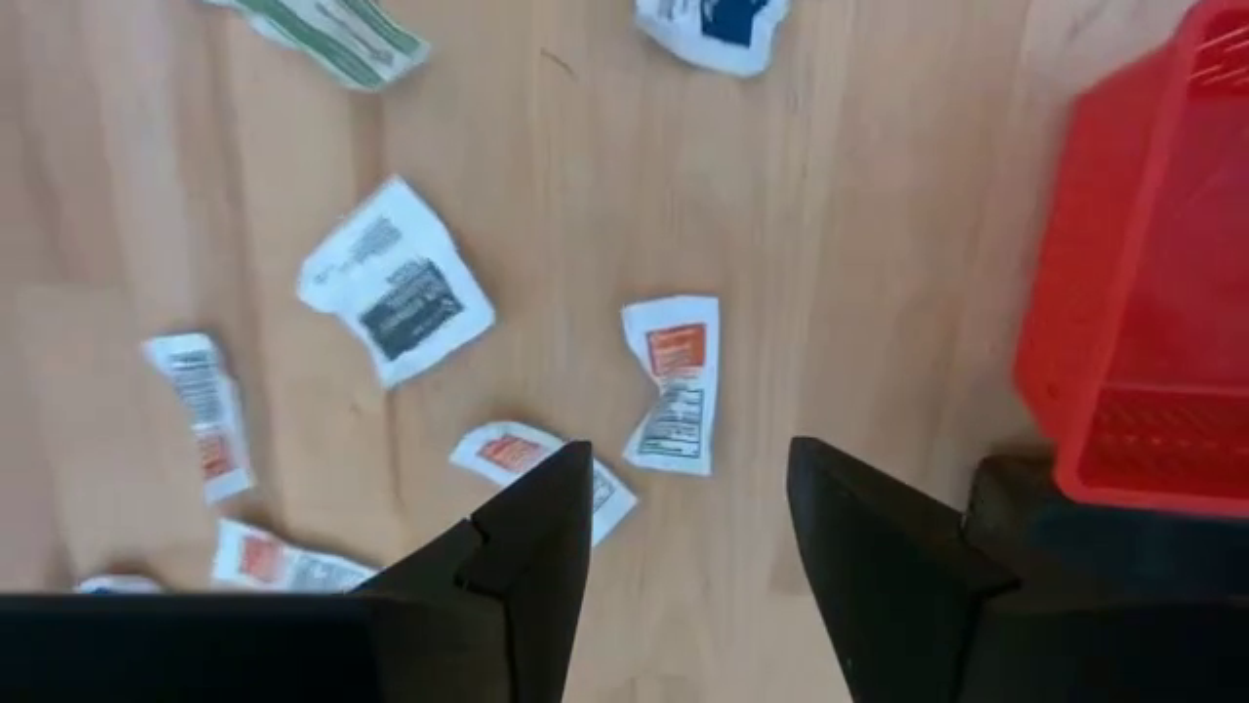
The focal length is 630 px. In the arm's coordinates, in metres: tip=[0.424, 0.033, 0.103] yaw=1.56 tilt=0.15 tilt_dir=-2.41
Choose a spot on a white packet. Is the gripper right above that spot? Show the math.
White packet: pixel (674, 323)
Where the gripper would land: (691, 336)
Offset right in the picture ≈ -0.005 m
Offset up in the picture ≈ 0.004 m
Picture right, in the arm's axes = (cos(yaw), sin(yaw)) = (cos(1.56), sin(1.56)) = (0.011, 1.000)
Picture up, in the arm's axes = (-sin(yaw), cos(yaw)) = (-1.000, 0.011)
Move = offset right × picture right + offset up × picture up = -0.005 × (0.011, 1.000) + 0.004 × (-1.000, 0.011) = (-0.004, -0.005) m
Goal = tip + move = (0.424, 0.033) + (-0.004, -0.005) = (0.420, 0.028) m
Distance to move = √((-0.004)² + (-0.005)²) = 0.006 m
Lined up (within 0.02 m)? 0.006 < 0.02, so yes
